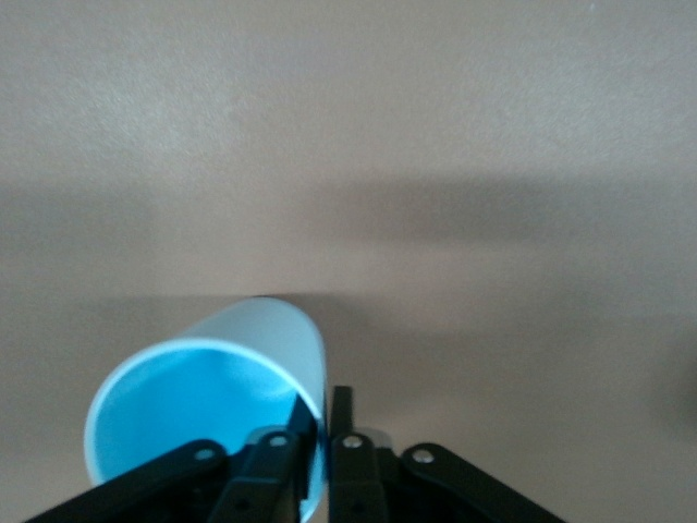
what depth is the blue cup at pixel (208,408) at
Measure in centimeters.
18.8

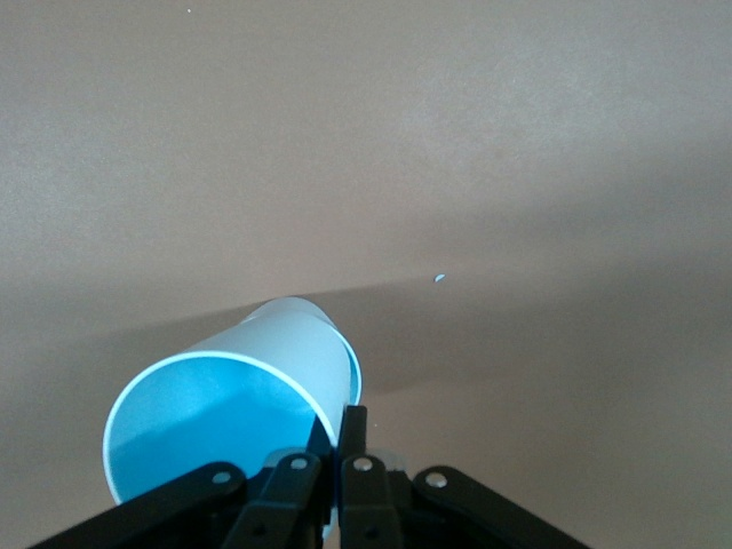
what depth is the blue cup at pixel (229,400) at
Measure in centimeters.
19.7

